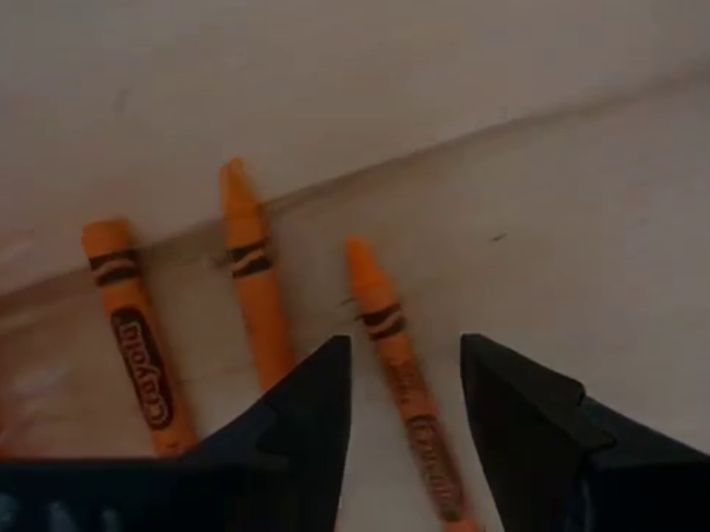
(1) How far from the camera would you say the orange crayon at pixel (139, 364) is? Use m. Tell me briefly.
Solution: Estimated at 0.111 m.
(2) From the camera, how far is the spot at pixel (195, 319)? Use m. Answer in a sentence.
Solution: It's roughly 0.113 m from the lens.
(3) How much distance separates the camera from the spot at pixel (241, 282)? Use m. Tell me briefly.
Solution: Looks like 0.107 m.
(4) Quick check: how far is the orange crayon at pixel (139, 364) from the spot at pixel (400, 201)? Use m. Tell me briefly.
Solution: Roughly 0.070 m in a straight line.
